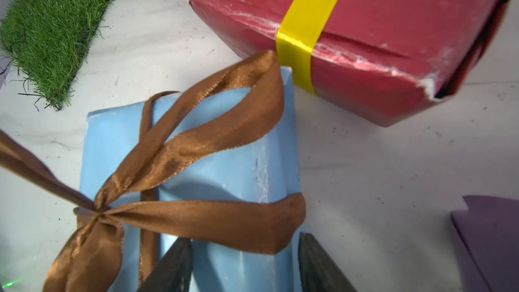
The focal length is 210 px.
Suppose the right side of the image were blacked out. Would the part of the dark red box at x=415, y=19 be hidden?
Yes.

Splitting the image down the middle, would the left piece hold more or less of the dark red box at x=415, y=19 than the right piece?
Less.

